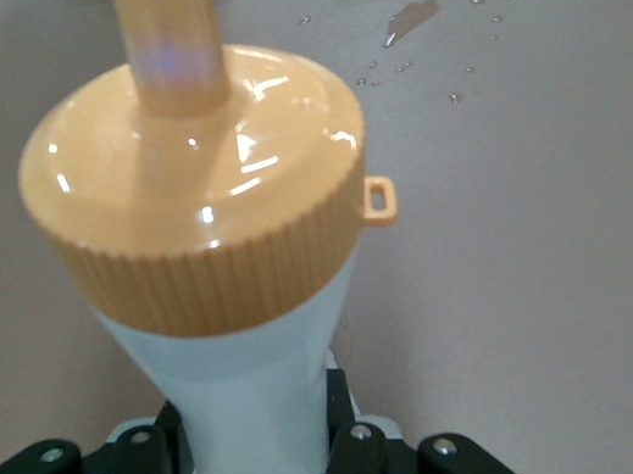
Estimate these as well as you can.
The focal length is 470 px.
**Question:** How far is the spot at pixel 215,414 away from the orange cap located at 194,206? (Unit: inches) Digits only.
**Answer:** 2.2

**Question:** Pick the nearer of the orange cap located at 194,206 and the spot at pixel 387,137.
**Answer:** orange cap located at 194,206

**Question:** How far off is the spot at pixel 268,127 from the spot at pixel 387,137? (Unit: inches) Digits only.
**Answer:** 12.3

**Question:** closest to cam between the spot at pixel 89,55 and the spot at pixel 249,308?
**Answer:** spot at pixel 249,308

